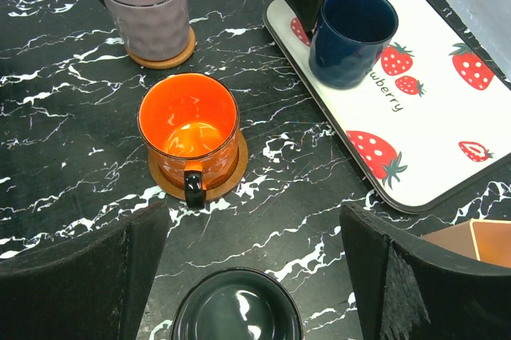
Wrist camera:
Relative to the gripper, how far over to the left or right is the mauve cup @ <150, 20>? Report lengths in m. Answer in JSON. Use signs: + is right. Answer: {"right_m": -0.114}
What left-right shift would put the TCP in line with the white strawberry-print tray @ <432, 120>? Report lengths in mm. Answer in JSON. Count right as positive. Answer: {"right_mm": 227}
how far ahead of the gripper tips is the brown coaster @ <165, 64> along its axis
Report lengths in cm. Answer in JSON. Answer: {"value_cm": 27.1}
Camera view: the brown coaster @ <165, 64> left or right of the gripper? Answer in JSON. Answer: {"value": "left"}
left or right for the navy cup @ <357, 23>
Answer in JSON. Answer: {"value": "right"}
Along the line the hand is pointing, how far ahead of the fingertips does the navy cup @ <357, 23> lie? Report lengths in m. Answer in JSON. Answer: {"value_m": 0.302}
